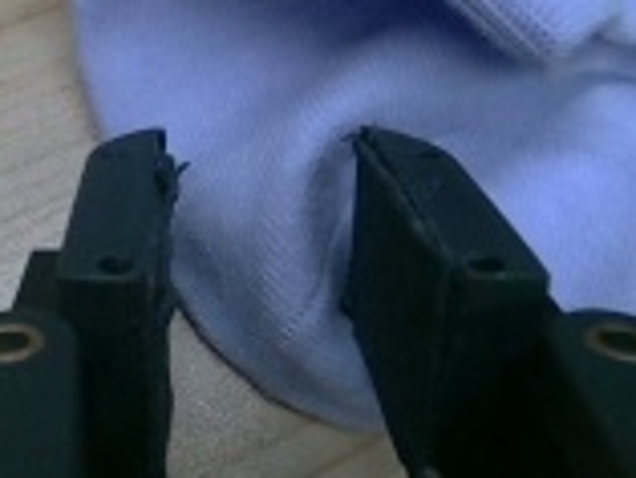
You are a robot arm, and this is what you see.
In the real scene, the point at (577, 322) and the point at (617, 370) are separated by 0.6 centimeters, point to point.
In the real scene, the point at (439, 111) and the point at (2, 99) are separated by 5.8 centimeters, point to point.
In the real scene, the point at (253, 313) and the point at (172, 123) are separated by 3.2 centimeters, point to point.
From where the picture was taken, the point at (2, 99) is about 11.4 centimeters away.
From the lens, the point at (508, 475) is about 8.1 centimeters away.
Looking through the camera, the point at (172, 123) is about 11.3 centimeters away.
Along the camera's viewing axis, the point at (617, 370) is 7.1 centimeters out.
